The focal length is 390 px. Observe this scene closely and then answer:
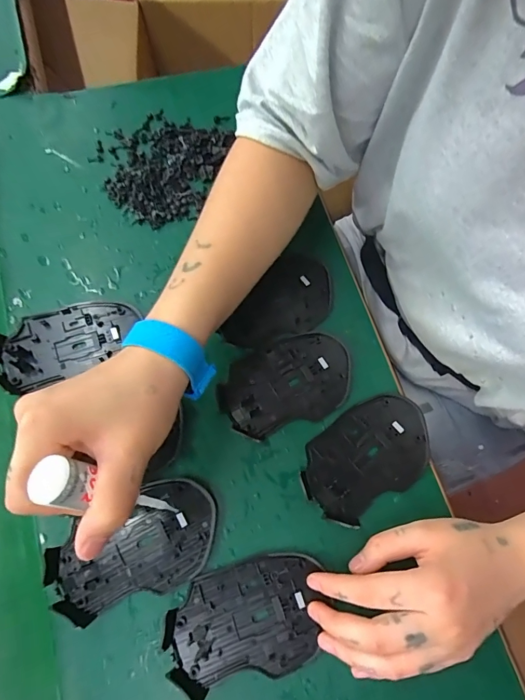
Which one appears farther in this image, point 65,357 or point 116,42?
point 116,42

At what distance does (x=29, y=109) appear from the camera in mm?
443

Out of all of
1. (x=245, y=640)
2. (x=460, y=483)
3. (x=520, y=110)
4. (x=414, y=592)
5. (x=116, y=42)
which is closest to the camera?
(x=520, y=110)

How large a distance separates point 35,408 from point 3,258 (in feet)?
0.749

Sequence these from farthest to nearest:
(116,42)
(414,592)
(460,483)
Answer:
(116,42), (460,483), (414,592)

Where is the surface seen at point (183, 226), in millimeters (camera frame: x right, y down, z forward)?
(-73, -113, 384)

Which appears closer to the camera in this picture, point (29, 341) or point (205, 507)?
point (205, 507)

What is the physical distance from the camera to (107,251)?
37.2cm

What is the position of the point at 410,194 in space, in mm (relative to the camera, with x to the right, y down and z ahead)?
(100, -102, 268)

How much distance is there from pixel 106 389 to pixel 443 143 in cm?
23.2

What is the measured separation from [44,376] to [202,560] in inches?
7.48

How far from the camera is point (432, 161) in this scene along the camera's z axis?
0.239 meters

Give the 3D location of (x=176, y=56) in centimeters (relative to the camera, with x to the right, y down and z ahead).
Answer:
(-15.3, -52.8, 77.9)

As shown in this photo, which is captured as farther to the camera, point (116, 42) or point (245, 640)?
point (116, 42)

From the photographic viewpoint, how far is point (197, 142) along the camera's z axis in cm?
41.5

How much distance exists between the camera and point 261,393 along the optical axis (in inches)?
12.77

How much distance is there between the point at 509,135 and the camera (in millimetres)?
196

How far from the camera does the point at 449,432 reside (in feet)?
1.413

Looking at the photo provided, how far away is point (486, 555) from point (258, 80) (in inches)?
14.61

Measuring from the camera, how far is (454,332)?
318mm

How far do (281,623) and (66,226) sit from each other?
379 mm

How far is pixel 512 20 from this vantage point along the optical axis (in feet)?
0.584

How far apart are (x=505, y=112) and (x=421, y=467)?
23.4cm
